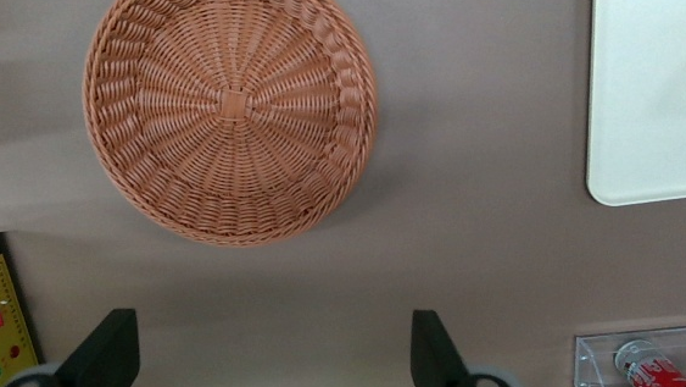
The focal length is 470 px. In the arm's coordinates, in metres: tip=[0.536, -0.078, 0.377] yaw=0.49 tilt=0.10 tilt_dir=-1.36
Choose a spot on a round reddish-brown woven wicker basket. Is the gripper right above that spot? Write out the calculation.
Round reddish-brown woven wicker basket: at (230, 86)
Going straight down, the gripper lands at: (309, 127)
Error right in the image ≈ -0.083 m
Error up in the image ≈ 0.046 m
Image right, in the arm's axes = (cos(yaw), sin(yaw)) = (cos(0.49), sin(0.49)) = (0.882, 0.471)
Image up, in the arm's axes = (-sin(yaw), cos(yaw)) = (-0.471, 0.882)
Move = error right × image right + error up × image up = -0.083 × (0.882, 0.471) + 0.046 × (-0.471, 0.882) = (-0.095, 0.001) m
Target = tip + move = (0.536, -0.078) + (-0.095, 0.001) = (0.441, -0.077) m
Length of the move = √((-0.095)² + 0.001²) = 0.095 m
Lined up (within 0.02 m)? 0.095 ≥ 0.02, so no
